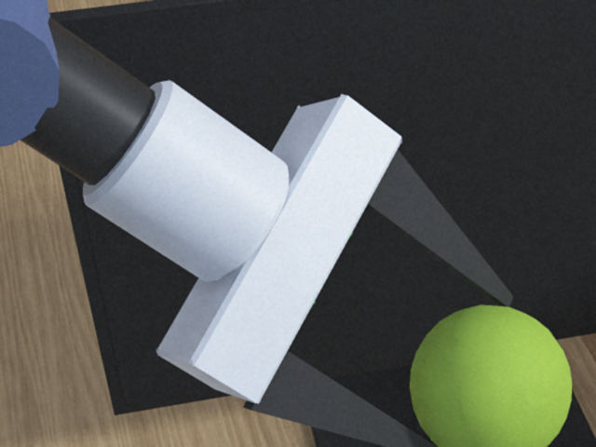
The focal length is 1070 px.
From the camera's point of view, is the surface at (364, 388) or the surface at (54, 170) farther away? The surface at (54, 170) sits farther back.
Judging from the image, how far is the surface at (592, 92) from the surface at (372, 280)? I'd say 182 millimeters.
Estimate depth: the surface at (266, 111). Around 582 millimeters.
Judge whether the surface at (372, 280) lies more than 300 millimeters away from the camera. yes
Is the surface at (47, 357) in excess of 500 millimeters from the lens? yes
